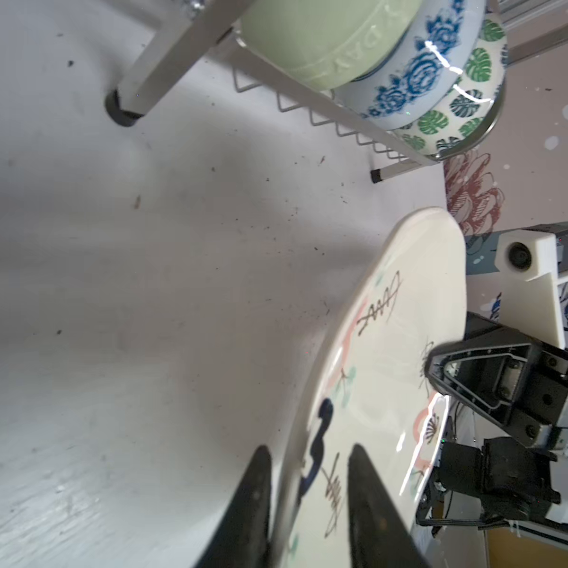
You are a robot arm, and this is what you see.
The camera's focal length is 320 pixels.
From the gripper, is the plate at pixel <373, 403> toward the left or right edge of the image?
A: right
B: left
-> A
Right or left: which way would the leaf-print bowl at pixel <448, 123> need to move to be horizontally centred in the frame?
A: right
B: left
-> B
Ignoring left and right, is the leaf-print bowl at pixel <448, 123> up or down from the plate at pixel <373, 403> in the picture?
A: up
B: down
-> A
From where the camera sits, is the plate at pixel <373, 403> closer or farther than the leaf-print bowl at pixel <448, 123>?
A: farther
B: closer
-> B
